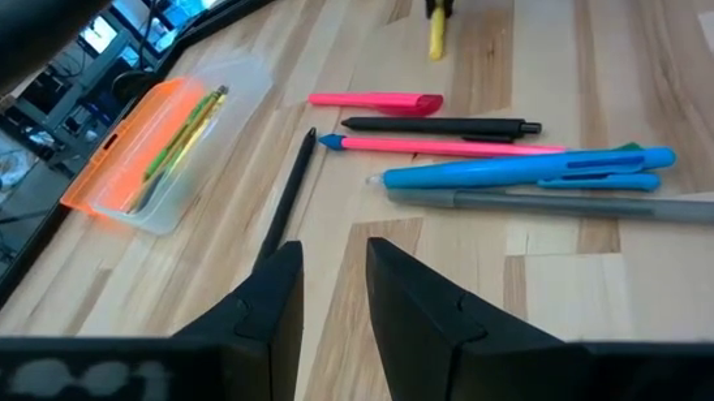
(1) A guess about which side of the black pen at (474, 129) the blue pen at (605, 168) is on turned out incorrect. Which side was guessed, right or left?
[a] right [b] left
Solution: b
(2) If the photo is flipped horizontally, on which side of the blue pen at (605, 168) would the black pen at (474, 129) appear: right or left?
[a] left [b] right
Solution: b
